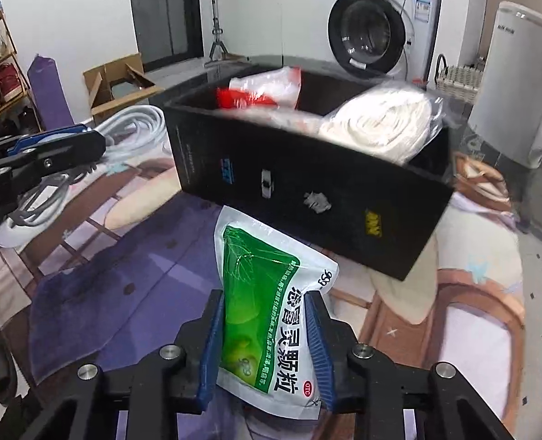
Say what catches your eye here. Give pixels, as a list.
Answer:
- clear wrap (385, 125)

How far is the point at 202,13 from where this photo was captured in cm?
182.9

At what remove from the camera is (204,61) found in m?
2.14

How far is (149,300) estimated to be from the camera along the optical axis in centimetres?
14.7

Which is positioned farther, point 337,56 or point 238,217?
point 337,56

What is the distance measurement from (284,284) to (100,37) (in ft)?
5.21

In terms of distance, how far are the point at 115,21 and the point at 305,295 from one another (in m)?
1.62

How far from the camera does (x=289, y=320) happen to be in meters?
0.11

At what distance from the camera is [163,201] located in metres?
0.21

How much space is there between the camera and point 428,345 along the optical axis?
0.12 m

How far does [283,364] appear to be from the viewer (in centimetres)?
10.3

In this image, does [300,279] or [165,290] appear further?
[165,290]

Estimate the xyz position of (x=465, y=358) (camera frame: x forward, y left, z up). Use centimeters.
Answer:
(11.5, -11.1, -7.7)

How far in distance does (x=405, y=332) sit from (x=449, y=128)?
0.13 m

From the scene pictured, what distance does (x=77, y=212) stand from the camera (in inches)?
7.96

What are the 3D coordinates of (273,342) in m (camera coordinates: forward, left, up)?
(0.107, -0.001, -0.050)

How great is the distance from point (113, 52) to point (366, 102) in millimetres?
1525

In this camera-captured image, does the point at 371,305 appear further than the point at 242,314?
Yes
